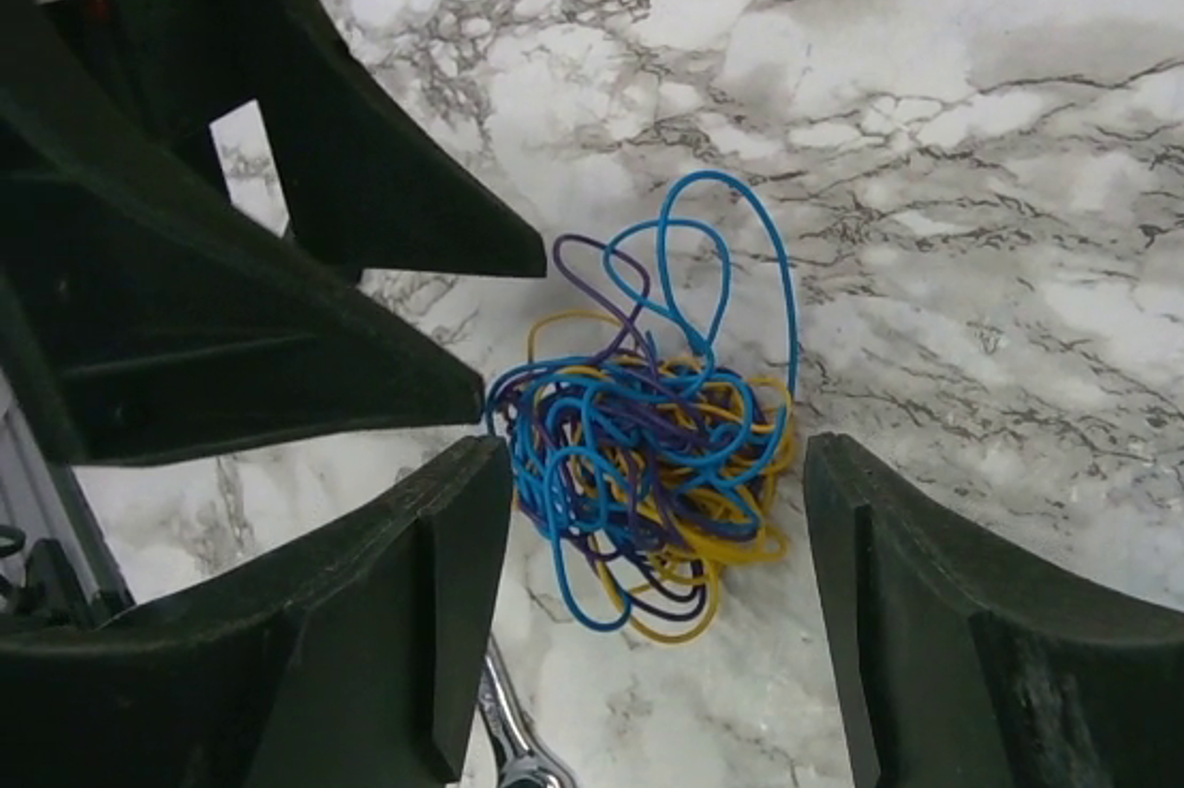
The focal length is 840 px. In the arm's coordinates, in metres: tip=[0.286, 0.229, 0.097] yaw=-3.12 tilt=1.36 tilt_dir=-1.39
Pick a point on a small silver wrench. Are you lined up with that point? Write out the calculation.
Small silver wrench: at (535, 782)
Where the gripper would land, going straight down: (855, 535)
Error right in the image ≈ -0.105 m
Error up in the image ≈ -0.058 m
Image right, in the arm's axes = (cos(yaw), sin(yaw)) = (cos(-3.12), sin(-3.12)) = (-1.000, -0.022)
Image up, in the arm's axes = (-sin(yaw), cos(yaw)) = (0.022, -1.000)
Move = error right * image right + error up * image up = -0.105 * (-1.000, -0.022) + (-0.058) * (0.022, -1.000) = (0.104, 0.060) m
New position = tip + move = (0.286, 0.229) + (0.104, 0.060) = (0.390, 0.289) m
Length of the move = sqrt(0.104^2 + 0.060^2) = 0.120 m
Lined up (within 0.02 m)? 0.120 >= 0.02, so no
